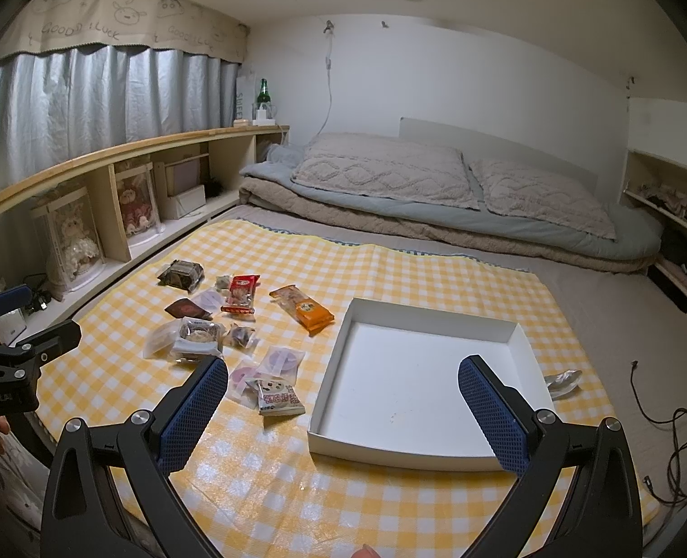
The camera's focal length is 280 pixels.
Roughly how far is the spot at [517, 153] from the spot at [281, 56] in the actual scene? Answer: ~1.252 m
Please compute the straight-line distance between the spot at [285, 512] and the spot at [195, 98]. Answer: Roughly 1.371 m in a straight line.
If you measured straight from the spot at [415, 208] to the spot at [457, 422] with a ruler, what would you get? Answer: It's about 0.713 m.
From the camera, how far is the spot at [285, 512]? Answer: 0.198 m from the camera.
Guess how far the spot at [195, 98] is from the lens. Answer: I'd estimate 0.905 m.
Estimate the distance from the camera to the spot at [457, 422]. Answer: Roughly 0.304 m.
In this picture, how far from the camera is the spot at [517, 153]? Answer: I'd estimate 1.050 m.
